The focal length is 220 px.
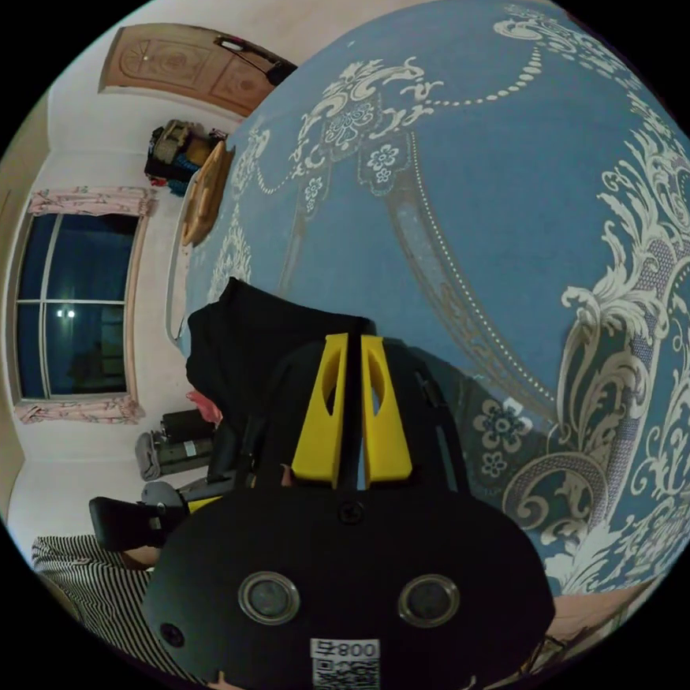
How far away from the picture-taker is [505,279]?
0.173m

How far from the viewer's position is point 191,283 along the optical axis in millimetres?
1170

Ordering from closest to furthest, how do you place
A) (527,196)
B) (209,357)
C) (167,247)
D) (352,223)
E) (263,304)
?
(527,196) → (352,223) → (263,304) → (209,357) → (167,247)

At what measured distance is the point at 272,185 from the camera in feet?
1.614

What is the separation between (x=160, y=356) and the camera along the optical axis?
3.379 metres

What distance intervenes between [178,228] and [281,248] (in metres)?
1.327

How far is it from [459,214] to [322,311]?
0.232 meters

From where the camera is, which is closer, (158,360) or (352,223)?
(352,223)

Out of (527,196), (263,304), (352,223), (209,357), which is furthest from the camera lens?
(209,357)

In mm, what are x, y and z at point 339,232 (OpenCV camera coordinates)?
(-10, -176, 323)

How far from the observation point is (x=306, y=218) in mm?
384

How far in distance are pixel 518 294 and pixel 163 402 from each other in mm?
5157

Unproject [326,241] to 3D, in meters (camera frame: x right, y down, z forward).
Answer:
(-0.032, -0.170, 0.344)

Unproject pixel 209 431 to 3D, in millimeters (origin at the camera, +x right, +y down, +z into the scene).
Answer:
(-2608, 1643, 3615)

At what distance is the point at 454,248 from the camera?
20.6cm

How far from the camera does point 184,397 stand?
3.813m

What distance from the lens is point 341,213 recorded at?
0.319 m

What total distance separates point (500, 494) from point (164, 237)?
16.585 feet

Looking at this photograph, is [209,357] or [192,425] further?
[192,425]

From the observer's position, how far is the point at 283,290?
17.12 inches

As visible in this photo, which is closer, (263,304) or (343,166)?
(343,166)

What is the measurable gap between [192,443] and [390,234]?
470.4cm

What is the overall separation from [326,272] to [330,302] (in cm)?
5.1
